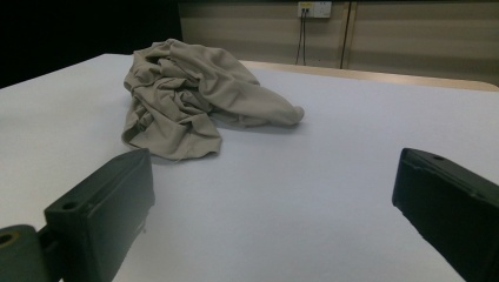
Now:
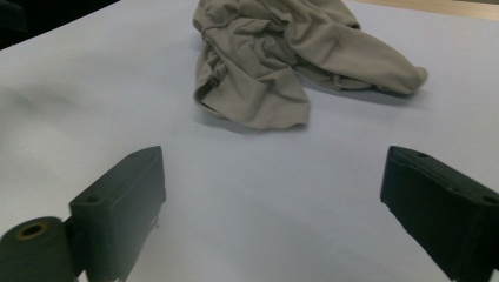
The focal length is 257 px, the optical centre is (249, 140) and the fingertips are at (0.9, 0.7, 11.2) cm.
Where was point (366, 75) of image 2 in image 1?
[261, 113]
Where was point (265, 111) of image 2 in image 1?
[184, 145]
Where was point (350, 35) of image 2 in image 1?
[249, 88]
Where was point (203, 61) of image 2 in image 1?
[131, 112]
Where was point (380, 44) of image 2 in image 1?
[270, 92]
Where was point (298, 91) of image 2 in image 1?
[212, 129]
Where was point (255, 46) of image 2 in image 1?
[175, 97]
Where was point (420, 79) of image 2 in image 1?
[297, 113]
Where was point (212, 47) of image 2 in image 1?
[140, 102]
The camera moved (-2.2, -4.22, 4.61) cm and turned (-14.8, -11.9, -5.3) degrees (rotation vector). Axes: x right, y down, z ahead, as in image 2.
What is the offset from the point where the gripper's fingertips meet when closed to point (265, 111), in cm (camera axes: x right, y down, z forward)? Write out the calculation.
Same point in image 1: (184, 145)
Lens distortion: small
With the camera's turn undone = (184, 145) rotated by (14.8, 11.9, 5.3) degrees = (241, 75)
Disparity in y = 75 - 111 = -36 px
Pixels from centre = 75 - 140 = -65 px
Depth = (focal length · move down - pixels from centre · move ahead) / disparity = (257 · (-4.22) - (-65) · 4.61) / (-36) = (-1084.54 - (-299.65)) / (-36) = -784.89 / (-36) = 21.8 cm
Right of the camera = (x - centre x) · depth / focal length = (265 - 249) · 21.8 / 257 = 1.4 cm
Down from the camera = (y - centre y) · depth / focal length = (111 - 140) · 21.8 / 257 = -2.5 cm
Offset = (right, down, depth) - fingertips = (1.4, -2.5, 21.8) - (0.9, 0.7, 11.2) = (0.5, -3.2, 10.6) cm
Between the fingers? no
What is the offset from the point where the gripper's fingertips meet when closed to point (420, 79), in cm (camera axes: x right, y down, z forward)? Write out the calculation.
Same point in image 1: (297, 113)
Lens distortion: small
With the camera's turn undone = (297, 113) rotated by (14.8, 11.9, 5.3) degrees = (367, 46)
Disparity in x = 367 - 420 = -53 px
Pixels from centre = 367 - 249 = 118 px
Depth = (focal length · move right - pixels from centre · move ahead) / disparity = (257 · (-2.2) - 118 · 4.61) / (-53) = (-565.4 - 543.98) / (-53) = -1109.38 / (-53) = 20.9 cm
Right of the camera ≈ 14.1 cm
Down from the camera ≈ -5.1 cm
Offset = (right, down, depth) - fingertips = (14.1, -5.1, 20.9) - (0.9, 0.7, 11.2) = (13.2, -5.8, 9.7) cm
Between the fingers? no
